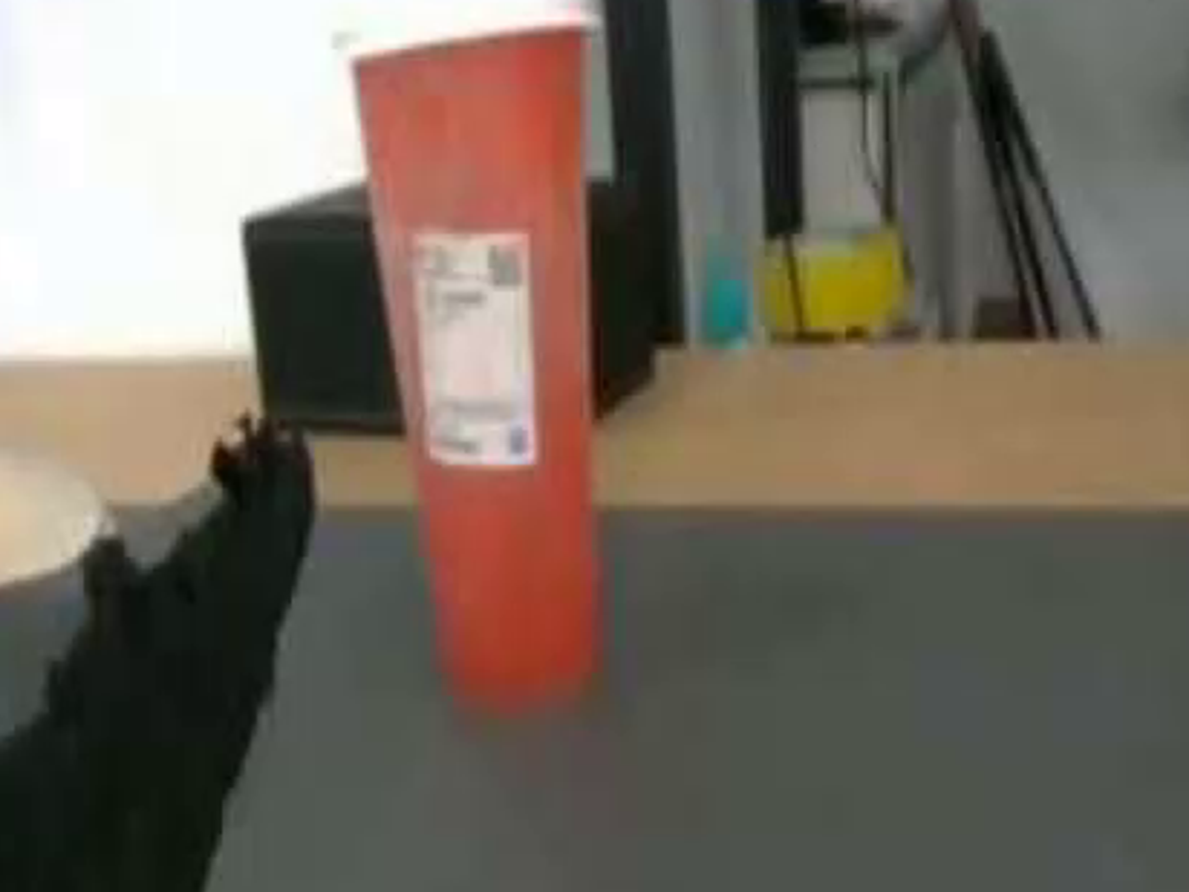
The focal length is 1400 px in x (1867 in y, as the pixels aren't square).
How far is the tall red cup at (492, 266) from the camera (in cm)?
46.4
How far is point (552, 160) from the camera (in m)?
0.458
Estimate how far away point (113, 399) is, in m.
0.913
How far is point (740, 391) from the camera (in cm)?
83.3
